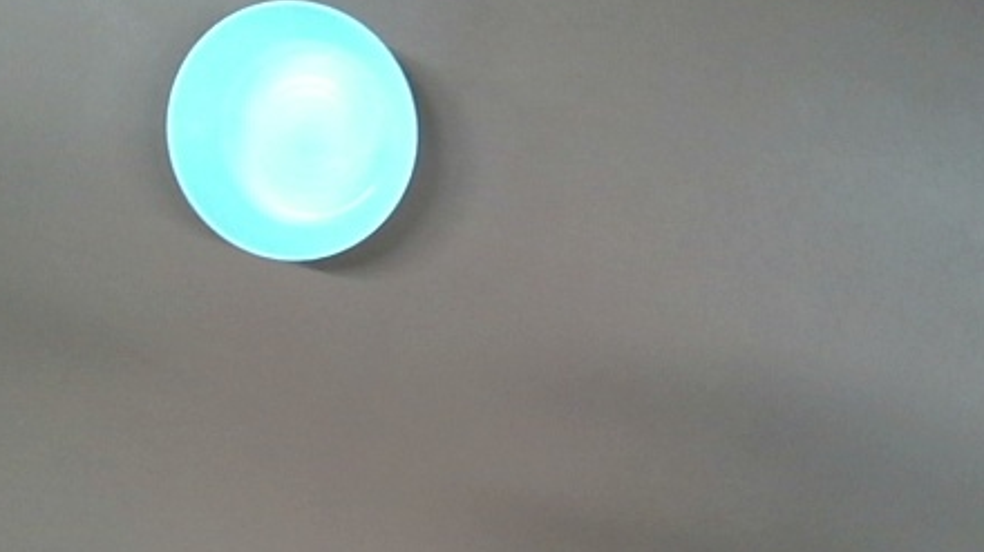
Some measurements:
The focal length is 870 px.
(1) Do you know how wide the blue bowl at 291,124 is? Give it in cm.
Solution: Probably around 12.2 centimetres.
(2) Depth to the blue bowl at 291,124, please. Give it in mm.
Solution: It's about 443 millimetres away.
